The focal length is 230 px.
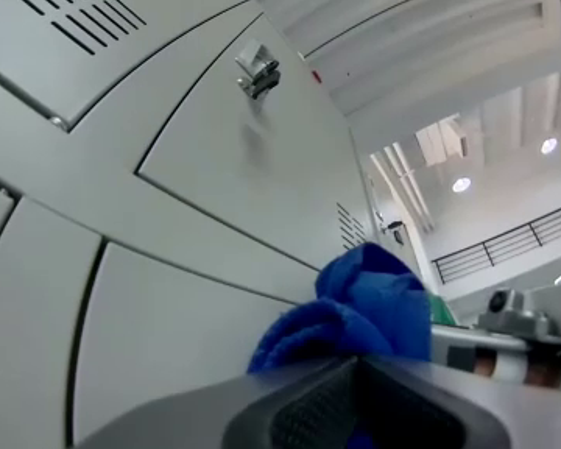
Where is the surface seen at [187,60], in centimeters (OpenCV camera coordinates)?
(-6.8, -10.9, 14.5)

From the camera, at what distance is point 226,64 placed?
184 millimetres

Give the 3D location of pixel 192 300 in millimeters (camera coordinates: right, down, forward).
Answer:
(-35, 29, 91)

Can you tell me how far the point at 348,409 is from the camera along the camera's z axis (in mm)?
85

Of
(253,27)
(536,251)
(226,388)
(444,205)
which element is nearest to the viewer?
(226,388)

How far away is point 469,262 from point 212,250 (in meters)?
6.38

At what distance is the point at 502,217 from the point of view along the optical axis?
4018 millimetres

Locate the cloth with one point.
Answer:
(356, 304)

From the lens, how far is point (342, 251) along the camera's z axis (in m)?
0.22

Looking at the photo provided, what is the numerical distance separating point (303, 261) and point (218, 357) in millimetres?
88

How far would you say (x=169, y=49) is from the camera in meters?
0.13

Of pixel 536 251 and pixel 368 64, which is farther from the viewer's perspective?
pixel 536 251

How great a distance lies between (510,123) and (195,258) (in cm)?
577.8

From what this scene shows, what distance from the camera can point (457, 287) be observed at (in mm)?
4522

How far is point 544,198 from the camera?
328.9cm

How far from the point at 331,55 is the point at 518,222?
5840 millimetres

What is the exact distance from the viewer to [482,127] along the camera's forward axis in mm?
3324

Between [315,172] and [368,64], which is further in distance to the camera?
[368,64]
